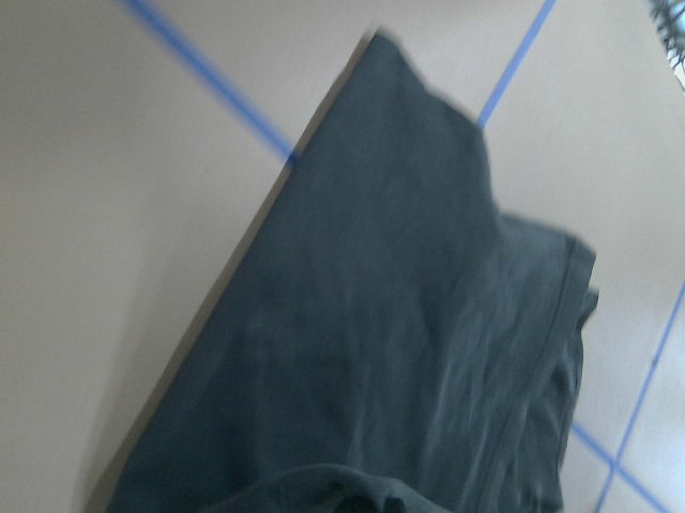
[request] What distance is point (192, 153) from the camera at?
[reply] 27.4cm
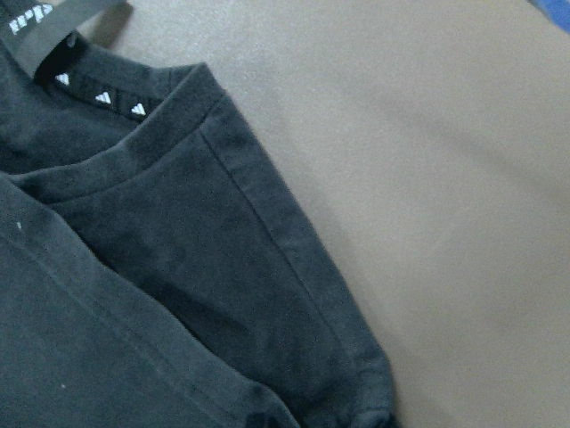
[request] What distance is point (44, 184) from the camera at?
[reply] 17.7cm
